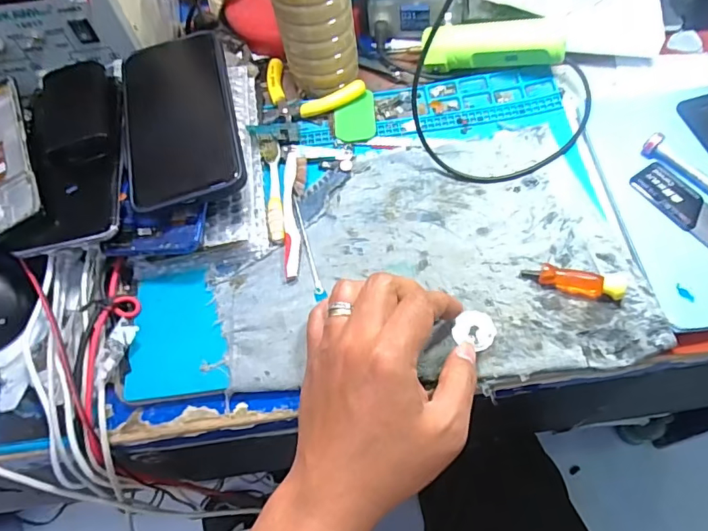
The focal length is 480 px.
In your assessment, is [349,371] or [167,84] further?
[167,84]

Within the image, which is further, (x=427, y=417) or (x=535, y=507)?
(x=535, y=507)

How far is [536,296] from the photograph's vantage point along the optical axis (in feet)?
1.047

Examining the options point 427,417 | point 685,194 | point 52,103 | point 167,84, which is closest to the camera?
point 427,417

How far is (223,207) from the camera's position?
0.365m

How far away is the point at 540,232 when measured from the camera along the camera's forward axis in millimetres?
344

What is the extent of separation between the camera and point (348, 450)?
0.250m

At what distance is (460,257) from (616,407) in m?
0.570

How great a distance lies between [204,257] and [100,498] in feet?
0.597

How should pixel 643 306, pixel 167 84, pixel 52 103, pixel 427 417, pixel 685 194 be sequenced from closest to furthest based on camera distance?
pixel 427 417 → pixel 643 306 → pixel 685 194 → pixel 52 103 → pixel 167 84

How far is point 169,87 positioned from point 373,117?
18.6 centimetres

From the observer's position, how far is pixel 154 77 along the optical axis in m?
0.435

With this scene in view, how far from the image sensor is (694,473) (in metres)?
1.015

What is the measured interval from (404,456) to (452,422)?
0.032 meters

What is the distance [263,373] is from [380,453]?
0.108 meters

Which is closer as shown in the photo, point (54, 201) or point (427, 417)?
point (427, 417)

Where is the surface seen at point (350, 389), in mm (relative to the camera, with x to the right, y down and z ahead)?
(-1, 67, 260)

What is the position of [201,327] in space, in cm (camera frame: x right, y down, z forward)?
(-10.4, 4.3, 34.2)

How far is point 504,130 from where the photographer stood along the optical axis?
39.1 centimetres

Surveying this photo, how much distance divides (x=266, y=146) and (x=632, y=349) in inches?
12.17

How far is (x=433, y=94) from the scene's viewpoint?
1.382 ft

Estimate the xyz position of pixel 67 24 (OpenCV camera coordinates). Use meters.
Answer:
(-0.227, -0.192, 0.406)

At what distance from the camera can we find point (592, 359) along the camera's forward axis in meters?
0.293
